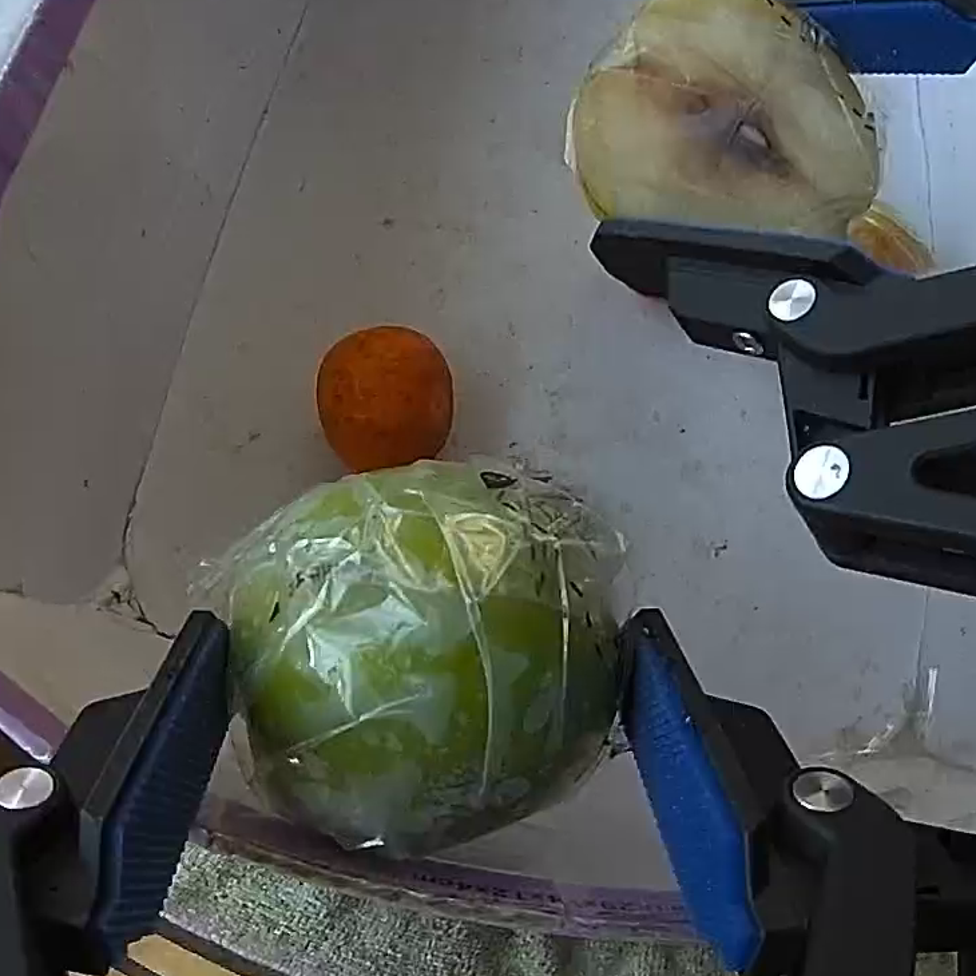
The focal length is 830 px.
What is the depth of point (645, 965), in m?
0.109
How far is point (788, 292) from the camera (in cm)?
10.6
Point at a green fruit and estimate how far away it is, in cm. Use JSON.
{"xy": [420, 622], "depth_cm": 9.6}
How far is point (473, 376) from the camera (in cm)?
23.7
